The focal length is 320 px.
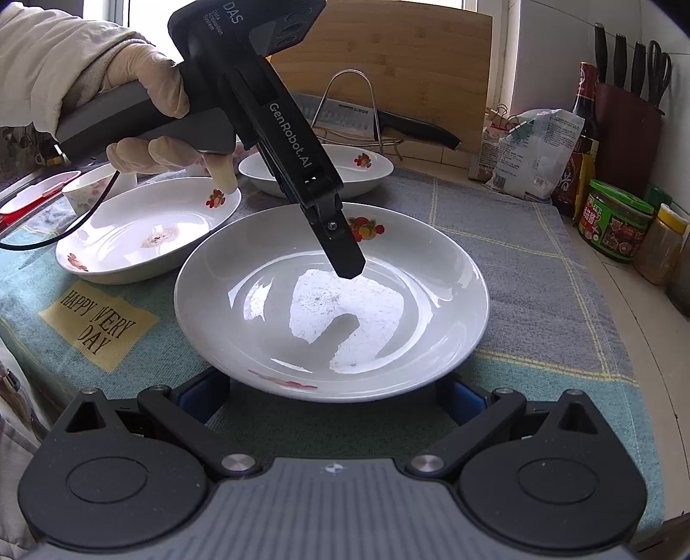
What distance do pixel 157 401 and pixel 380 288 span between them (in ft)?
0.517

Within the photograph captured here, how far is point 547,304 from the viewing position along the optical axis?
210 mm

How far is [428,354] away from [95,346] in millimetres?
199

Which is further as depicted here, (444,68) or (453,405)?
(444,68)

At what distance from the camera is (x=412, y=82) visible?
0.390m

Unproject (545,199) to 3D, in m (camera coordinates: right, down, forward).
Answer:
(0.297, -0.134, 0.368)

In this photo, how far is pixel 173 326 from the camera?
18.2 cm

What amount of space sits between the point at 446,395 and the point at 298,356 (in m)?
0.072

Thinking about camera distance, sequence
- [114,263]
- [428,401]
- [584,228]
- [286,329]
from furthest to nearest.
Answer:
1. [584,228]
2. [114,263]
3. [286,329]
4. [428,401]

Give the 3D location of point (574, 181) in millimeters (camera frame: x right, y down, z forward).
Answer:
(346, -164, 345)

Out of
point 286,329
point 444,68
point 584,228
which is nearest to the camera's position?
point 286,329

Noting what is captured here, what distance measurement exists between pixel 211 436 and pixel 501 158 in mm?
481

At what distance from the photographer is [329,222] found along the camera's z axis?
5.89 inches

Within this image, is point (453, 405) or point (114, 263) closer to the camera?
point (453, 405)

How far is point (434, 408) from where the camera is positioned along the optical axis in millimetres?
144

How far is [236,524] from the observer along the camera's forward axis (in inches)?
1.59

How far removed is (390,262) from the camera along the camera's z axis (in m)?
0.231

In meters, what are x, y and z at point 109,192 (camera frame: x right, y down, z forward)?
(-0.254, -0.116, 0.287)

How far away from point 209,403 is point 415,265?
16.4 cm

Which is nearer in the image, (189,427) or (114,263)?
(189,427)

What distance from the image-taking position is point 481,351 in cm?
17.4

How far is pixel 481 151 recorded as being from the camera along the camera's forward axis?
425 mm

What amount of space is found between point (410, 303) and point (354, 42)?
17.56 inches
